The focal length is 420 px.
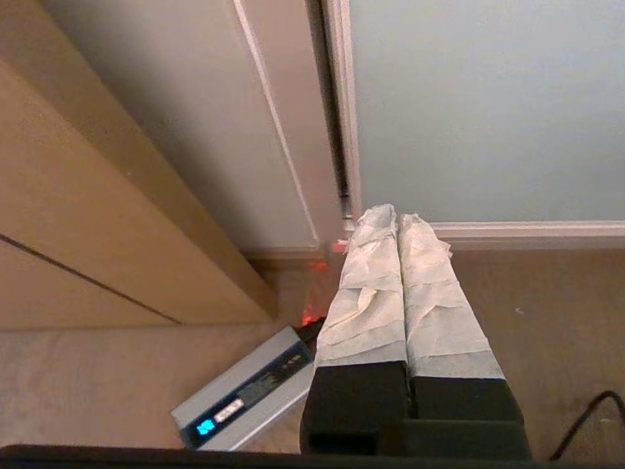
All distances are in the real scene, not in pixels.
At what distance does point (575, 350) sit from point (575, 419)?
0.099 meters

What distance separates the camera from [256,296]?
0.602 metres

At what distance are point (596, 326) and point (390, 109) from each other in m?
0.472

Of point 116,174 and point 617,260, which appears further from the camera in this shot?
point 617,260

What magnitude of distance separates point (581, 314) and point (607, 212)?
6.65 inches

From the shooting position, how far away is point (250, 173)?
0.513 meters

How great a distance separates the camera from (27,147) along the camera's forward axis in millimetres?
295

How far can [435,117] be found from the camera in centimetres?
49.7

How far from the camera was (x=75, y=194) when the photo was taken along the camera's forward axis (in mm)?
344

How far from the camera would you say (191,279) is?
503 millimetres

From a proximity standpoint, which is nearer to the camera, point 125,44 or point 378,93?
point 125,44

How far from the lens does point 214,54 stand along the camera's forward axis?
35.6 centimetres

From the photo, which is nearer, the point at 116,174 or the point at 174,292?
the point at 116,174

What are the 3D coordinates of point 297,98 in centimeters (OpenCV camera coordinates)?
(-1.4, -12.8, 40.6)

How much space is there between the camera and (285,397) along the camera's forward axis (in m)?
0.568

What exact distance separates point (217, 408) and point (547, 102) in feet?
1.823

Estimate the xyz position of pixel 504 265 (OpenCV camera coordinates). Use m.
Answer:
(0.320, 0.051, 0.678)

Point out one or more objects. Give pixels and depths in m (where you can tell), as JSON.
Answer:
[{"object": "grey power brick", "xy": [240, 391], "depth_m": 0.577}, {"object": "black cable", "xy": [577, 424]}]
